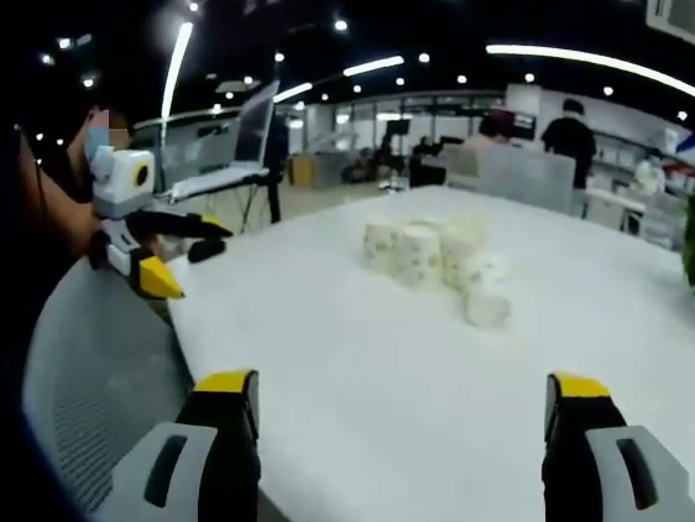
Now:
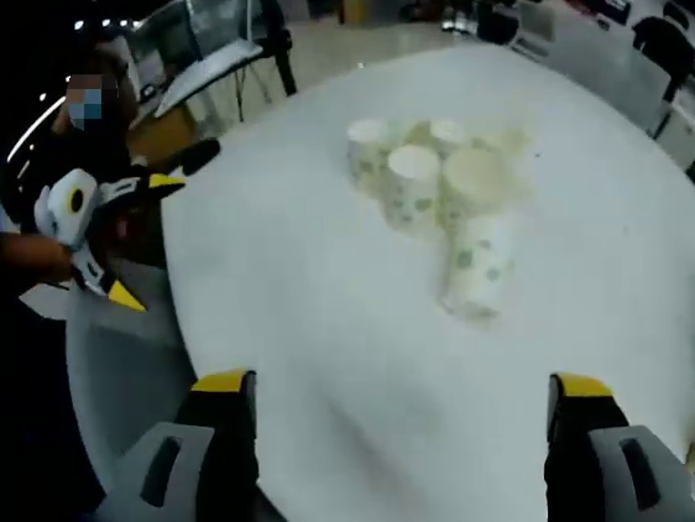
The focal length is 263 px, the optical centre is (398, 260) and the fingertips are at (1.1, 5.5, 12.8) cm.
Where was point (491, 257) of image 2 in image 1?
[495, 271]
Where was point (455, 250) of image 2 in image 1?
[465, 280]
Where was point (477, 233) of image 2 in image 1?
[480, 261]
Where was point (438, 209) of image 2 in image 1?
[441, 269]
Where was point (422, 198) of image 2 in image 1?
[432, 255]
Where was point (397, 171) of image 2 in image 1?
[412, 235]
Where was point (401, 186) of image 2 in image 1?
[416, 246]
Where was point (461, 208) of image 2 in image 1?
[461, 256]
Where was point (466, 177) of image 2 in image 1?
[461, 233]
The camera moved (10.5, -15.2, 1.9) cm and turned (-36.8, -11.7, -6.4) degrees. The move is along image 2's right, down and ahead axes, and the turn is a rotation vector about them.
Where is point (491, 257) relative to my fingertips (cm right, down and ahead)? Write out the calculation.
Same point in image 1: (495, 271)
Lens distortion: small
Corrected for the turn = (495, 271) rotated by (36.8, 11.7, 6.4) degrees = (602, 89)
Shift in y = 89 - 257 = -168 px
Pixels from centre = 89 - 260 = -171 px
Depth = (focal length * move down - pixels from centre * move ahead) / shift = (263 * (-15.2) - (-171) * 1.9) / (-168) = (-3997.6 - (-324.9)) / (-168) = -3672.7 / (-168) = 21.9 cm
Right of the camera ~ 8.1 cm
Down from the camera ~ -0.3 cm
Offset = (right, down, depth) - fingertips = (8.1, -0.3, 21.9) - (1.1, 5.5, 12.8) = (7.0, -5.8, 9.1) cm
Would closing now pinch that exact spot? no
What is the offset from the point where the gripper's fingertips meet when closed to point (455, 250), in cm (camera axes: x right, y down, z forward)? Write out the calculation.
Same point in image 1: (465, 280)
Lens distortion: small
Corrected for the turn = (465, 280) rotated by (36.8, 11.7, 6.4) degrees = (554, 100)
Shift in y = 100 - 250 = -150 px
Pixels from centre = 100 - 260 = -160 px
Depth = (focal length * move down - pixels from centre * move ahead) / shift = (263 * (-15.2) - (-160) * 1.9) / (-150) = (-3997.6 - (-304)) / (-150) = -3693.6 / (-150) = 24.6 cm
Right of the camera ~ 5.5 cm
Down from the camera ~ -1.0 cm
Offset = (right, down, depth) - fingertips = (5.5, -1.0, 24.6) - (1.1, 5.5, 12.8) = (4.4, -6.5, 11.8) cm
Would closing now pinch that exact spot? no
